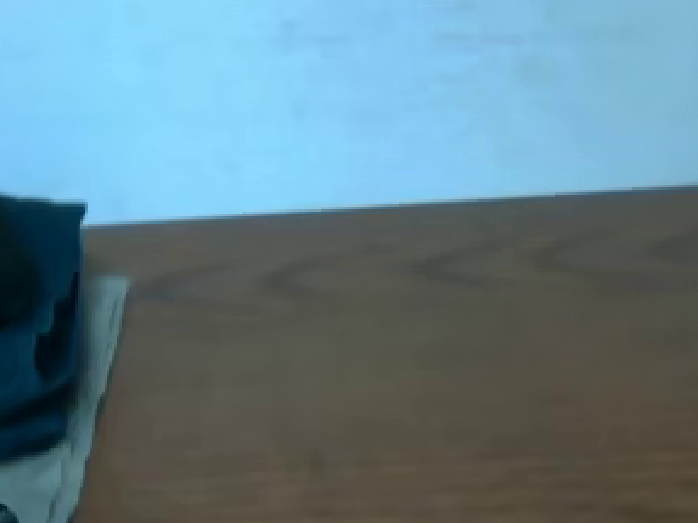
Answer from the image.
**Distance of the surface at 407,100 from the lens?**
approx. 0.615 m

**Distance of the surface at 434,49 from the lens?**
approx. 0.597 m

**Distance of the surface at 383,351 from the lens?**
approx. 0.500 m

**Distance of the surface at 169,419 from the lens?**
approx. 0.447 m

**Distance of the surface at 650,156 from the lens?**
approx. 0.680 m

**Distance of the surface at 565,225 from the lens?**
approx. 0.648 m

